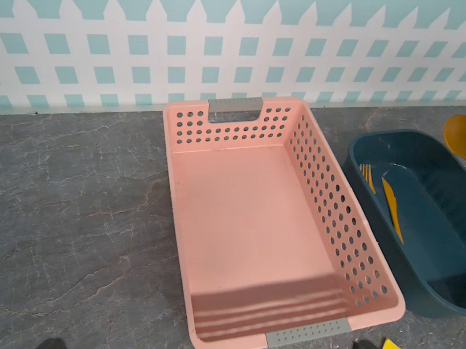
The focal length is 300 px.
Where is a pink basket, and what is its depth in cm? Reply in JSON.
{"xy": [287, 276], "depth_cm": 37.2}
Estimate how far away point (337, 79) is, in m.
0.574
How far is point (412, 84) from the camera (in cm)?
60.8
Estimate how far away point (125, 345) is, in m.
0.318
